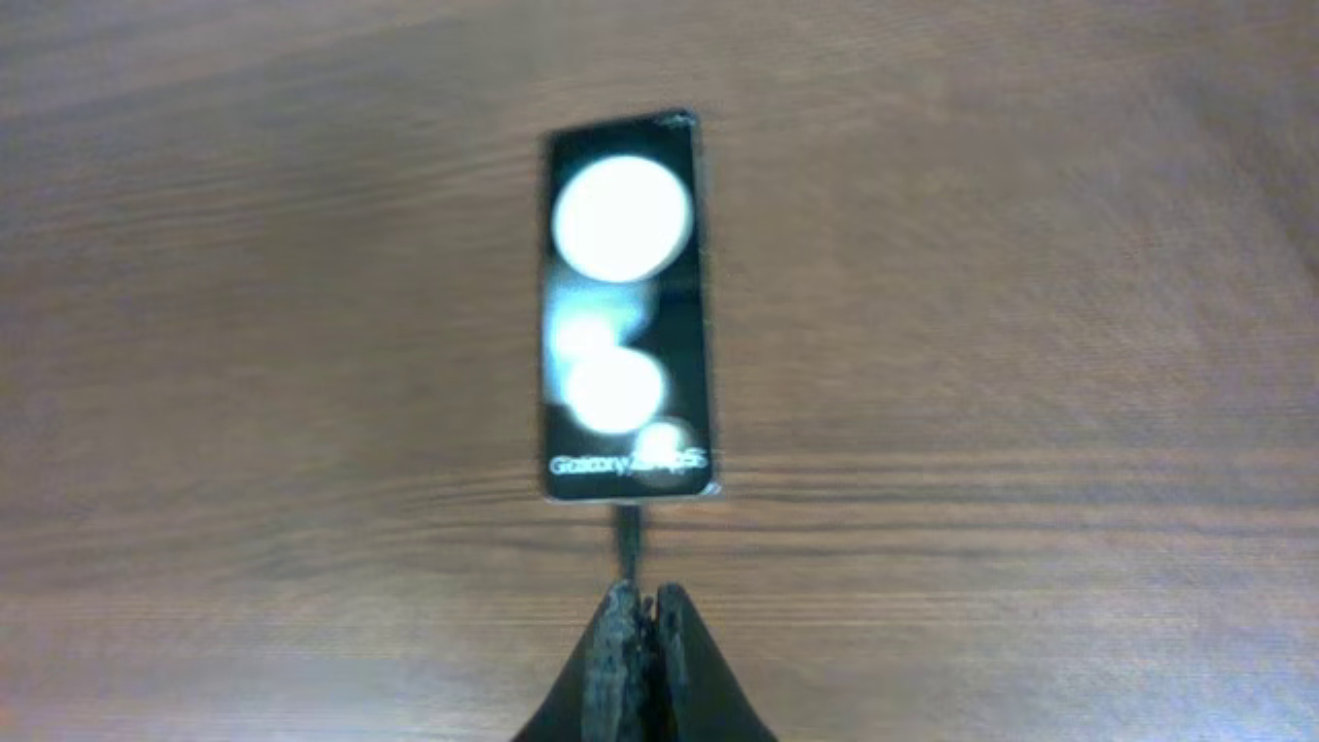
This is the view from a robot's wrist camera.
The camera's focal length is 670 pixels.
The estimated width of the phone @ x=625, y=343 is 3 in.
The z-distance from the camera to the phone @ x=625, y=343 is 11 in.
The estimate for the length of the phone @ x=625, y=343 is 7 in.
